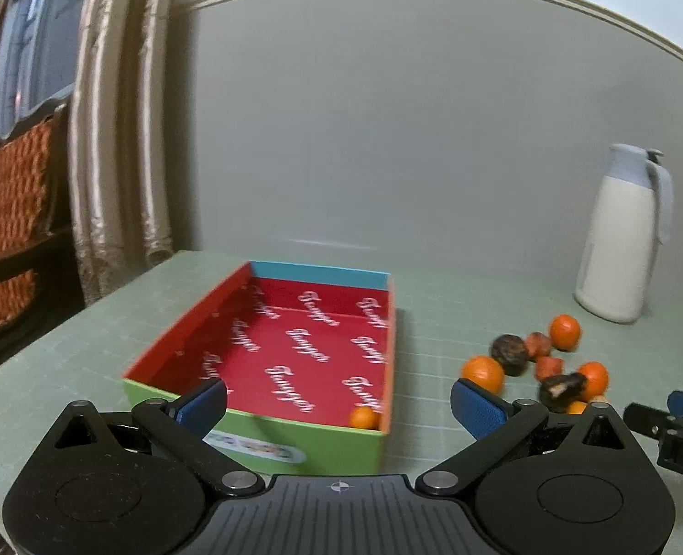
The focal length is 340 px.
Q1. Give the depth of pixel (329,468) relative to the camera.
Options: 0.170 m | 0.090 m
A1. 0.170 m

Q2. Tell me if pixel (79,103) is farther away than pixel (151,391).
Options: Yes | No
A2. Yes

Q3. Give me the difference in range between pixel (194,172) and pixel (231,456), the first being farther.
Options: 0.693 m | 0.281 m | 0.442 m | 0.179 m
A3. 0.442 m

